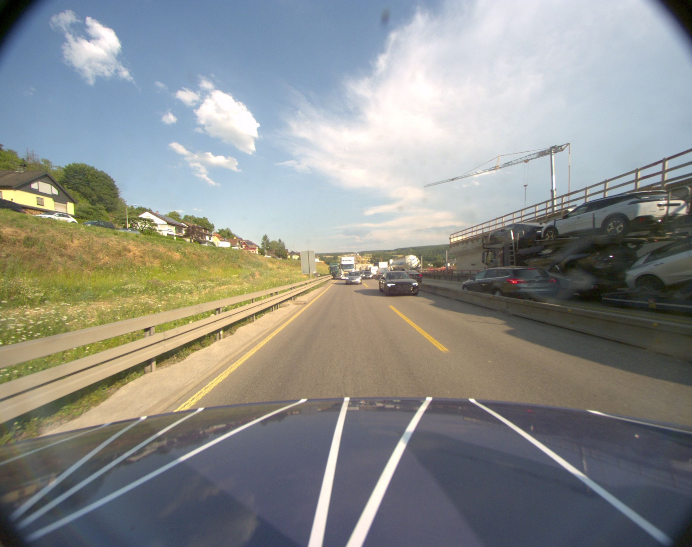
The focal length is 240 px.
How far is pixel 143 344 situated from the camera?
362 centimetres

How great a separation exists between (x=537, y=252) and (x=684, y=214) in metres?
4.30

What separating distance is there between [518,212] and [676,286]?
58.1ft

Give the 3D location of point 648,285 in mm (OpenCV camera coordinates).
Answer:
(9142, 285, 7376)

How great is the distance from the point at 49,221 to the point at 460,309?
35.8 m

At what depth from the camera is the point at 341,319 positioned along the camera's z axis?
829cm

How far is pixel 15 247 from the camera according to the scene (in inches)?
574

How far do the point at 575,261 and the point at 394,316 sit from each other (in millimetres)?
7657

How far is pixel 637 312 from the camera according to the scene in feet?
25.6

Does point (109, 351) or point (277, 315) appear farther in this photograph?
point (277, 315)

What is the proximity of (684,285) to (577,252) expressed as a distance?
9.36 feet

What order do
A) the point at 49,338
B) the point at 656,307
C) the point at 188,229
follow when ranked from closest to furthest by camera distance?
the point at 49,338, the point at 656,307, the point at 188,229

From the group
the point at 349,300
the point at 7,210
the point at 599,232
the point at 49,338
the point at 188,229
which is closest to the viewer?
the point at 49,338

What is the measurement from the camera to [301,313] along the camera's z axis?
394 inches

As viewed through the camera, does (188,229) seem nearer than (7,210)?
No

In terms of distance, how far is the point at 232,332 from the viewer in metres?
6.59

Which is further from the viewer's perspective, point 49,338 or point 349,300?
point 349,300

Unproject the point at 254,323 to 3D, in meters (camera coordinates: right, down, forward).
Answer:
(-3.11, 1.58, 8.16)

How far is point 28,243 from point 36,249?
1.69ft

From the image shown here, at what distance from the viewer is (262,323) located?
7851mm

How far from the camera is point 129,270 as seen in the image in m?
20.7

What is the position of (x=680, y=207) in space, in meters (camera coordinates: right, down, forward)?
(9.81, -2.02, 7.16)

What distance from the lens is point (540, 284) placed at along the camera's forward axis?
7.91 meters
